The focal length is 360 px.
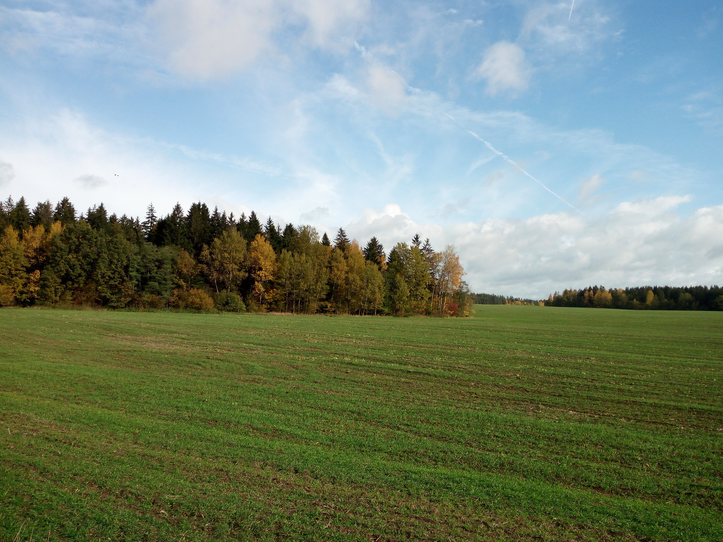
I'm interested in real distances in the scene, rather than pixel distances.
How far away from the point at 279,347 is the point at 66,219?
8292cm

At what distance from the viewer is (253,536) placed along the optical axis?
208 inches

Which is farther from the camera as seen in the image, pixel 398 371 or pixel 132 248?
pixel 132 248

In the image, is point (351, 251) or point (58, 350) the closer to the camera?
point (58, 350)

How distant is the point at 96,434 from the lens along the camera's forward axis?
28.3 ft

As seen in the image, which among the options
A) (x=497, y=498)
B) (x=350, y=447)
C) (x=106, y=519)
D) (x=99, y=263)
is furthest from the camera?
(x=99, y=263)

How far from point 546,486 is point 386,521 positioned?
3576 mm

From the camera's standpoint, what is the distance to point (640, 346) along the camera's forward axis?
1209 inches

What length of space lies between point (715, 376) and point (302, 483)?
22.7 m

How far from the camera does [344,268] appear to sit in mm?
74562

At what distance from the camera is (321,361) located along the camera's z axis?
19688 mm

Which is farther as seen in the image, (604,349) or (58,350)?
(604,349)

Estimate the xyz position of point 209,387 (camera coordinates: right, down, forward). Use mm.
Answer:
(-5803, 4449, 13773)

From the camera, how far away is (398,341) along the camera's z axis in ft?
97.3

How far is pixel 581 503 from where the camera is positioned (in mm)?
6555

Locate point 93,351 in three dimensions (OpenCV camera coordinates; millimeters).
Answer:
(-15132, 4530, 20375)

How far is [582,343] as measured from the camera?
104ft

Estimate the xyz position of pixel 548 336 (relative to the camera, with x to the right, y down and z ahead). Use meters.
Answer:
(19.56, 6.81, 37.72)

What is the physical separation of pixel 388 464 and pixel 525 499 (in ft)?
8.83

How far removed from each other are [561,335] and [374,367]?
28510 mm

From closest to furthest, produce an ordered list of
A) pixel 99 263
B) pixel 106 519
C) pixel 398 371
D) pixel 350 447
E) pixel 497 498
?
pixel 106 519, pixel 497 498, pixel 350 447, pixel 398 371, pixel 99 263

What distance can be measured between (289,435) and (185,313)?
5495cm

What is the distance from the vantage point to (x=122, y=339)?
25.7 m
